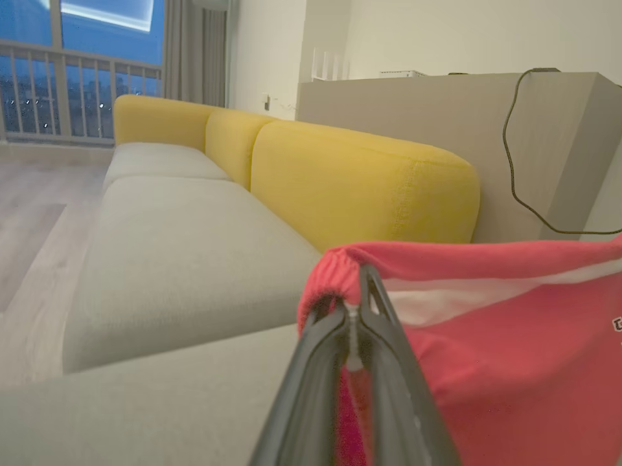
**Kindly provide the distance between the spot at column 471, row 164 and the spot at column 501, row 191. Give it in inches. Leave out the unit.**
4.6

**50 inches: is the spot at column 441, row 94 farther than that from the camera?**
no

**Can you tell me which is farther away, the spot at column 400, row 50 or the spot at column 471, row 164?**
spot at column 400, row 50

